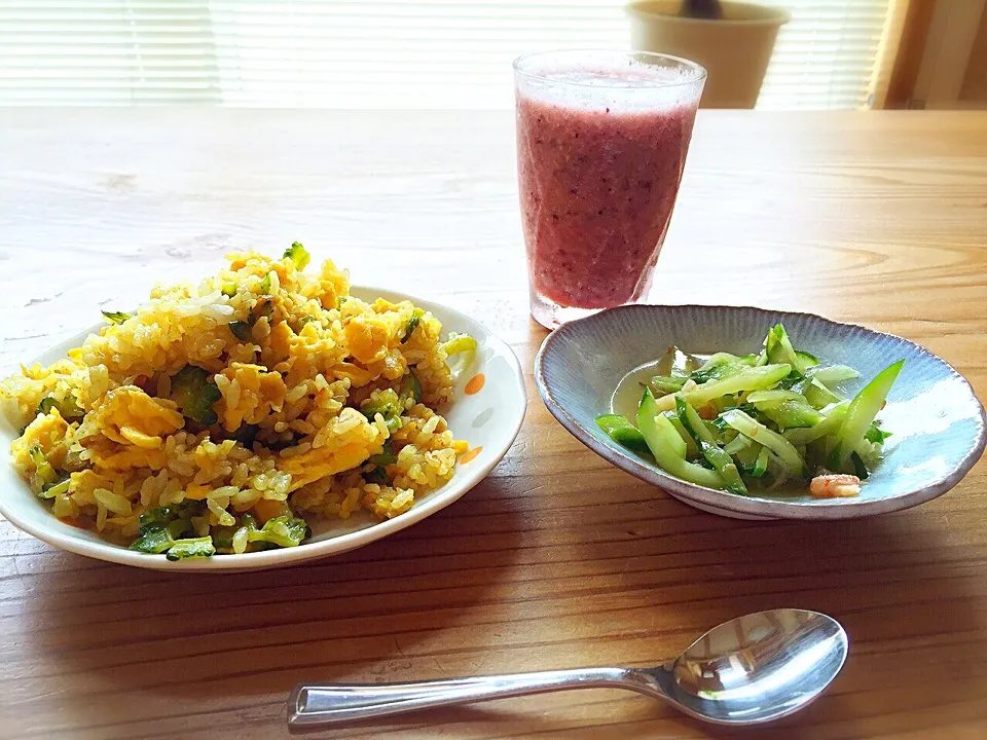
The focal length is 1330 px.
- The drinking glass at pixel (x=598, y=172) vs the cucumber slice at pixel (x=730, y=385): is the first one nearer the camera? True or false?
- False.
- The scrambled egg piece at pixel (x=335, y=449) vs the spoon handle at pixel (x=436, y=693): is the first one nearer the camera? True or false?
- False.
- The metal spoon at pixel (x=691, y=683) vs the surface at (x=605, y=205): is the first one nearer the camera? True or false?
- True.
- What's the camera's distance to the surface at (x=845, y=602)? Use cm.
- 44.5 cm from the camera.
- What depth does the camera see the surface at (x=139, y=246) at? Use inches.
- 27.7 in or so.
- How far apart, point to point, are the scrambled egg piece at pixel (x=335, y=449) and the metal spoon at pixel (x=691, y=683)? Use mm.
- Close to 146 mm.
